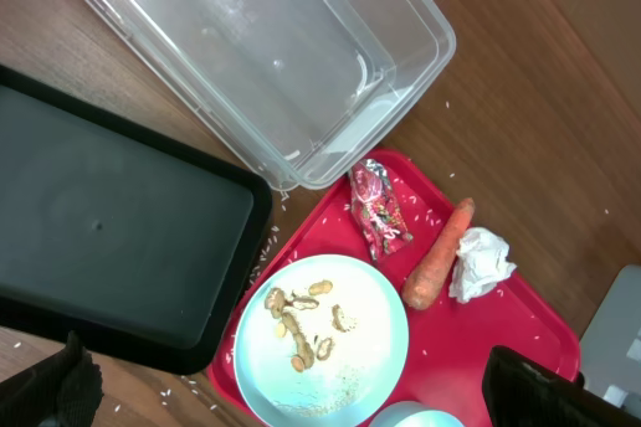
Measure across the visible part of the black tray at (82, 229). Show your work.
Real span ≈ 19.4 cm
Opposite edges: (24, 330), (114, 116)
Apparent span = sqrt((114 - 24)^2 + (330 - 116)^2) = 232 px
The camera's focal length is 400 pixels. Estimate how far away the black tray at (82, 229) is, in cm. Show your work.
Depth = focal length * real span / apparent span = 400 * 19.4 / 232 = 33.4 cm
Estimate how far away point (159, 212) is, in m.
0.367
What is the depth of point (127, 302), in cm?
36.3
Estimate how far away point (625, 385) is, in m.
0.456
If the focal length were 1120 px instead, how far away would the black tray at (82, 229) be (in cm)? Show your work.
Depth = focal length * real span / apparent span = 1120 * 19.4 / 232 = 93.7 cm
